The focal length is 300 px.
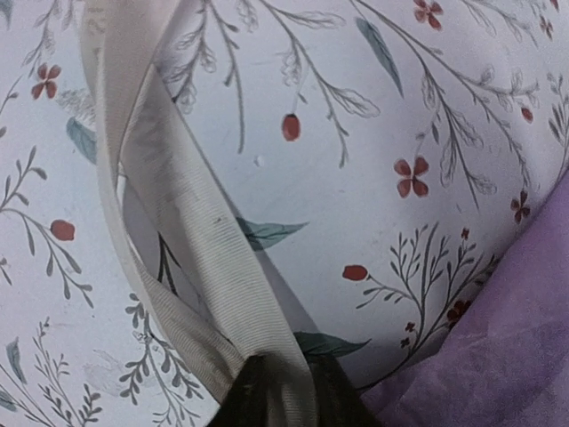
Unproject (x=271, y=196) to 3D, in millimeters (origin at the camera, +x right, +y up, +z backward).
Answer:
(-4, 5, -89)

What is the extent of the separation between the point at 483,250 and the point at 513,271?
0.053 feet

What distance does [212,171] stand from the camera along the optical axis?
87 millimetres

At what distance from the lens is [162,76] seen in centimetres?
8.2

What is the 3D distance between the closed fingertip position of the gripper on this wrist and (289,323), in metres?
0.016

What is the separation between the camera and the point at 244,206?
0.089 m

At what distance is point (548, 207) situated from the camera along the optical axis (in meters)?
0.091

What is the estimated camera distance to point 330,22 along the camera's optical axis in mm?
84

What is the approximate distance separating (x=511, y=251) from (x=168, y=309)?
124 millimetres

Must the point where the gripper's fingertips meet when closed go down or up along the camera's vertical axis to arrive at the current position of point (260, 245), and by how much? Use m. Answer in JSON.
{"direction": "up", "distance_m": 0.042}

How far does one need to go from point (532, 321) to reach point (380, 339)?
53mm

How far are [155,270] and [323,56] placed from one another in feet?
0.280

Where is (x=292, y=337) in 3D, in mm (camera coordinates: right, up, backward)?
(2, -40, -92)

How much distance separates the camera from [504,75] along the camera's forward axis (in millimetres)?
90

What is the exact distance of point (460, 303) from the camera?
3.90 inches

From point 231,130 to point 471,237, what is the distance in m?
0.090

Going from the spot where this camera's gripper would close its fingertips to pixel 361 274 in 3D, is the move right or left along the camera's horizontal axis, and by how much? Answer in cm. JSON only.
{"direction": "right", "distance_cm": 2.3}

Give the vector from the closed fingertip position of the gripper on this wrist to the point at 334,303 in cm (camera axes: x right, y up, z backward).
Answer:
(1.4, 2.2, -0.1)

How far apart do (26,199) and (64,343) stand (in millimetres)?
57

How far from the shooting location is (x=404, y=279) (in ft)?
0.313

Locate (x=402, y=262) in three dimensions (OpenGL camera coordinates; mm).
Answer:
(39, -17, -95)

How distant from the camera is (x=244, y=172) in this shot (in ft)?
0.287

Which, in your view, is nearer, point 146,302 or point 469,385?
point 469,385

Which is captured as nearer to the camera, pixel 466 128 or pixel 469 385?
pixel 469 385
